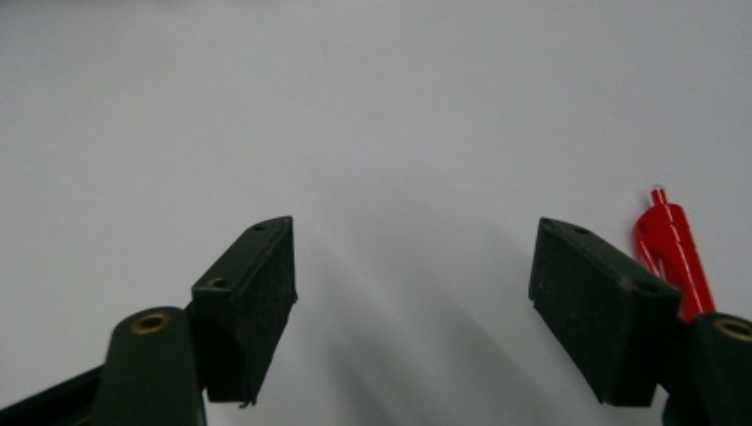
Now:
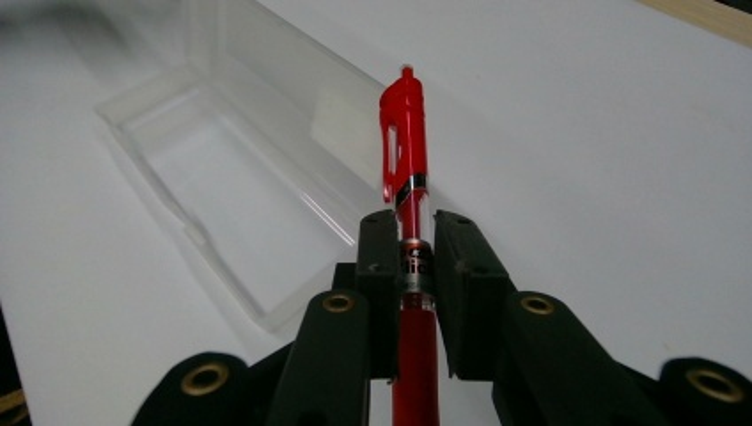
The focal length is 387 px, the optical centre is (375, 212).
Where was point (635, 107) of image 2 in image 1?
out of view
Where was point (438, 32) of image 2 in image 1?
out of view
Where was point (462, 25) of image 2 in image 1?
out of view
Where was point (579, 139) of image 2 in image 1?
[715, 54]
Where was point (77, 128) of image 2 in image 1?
[52, 71]
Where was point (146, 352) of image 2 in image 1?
hidden
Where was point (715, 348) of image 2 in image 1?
out of view
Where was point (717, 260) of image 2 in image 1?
out of view
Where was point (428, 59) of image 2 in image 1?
out of view
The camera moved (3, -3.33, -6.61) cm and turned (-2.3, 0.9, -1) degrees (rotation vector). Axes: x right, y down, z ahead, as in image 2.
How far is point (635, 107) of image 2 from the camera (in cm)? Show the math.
In image 1: out of view, so can't triangulate
Depth by eye: about 26.5 cm
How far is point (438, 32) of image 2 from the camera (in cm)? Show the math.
In image 1: out of view, so can't triangulate
Depth by eye: about 32.4 cm
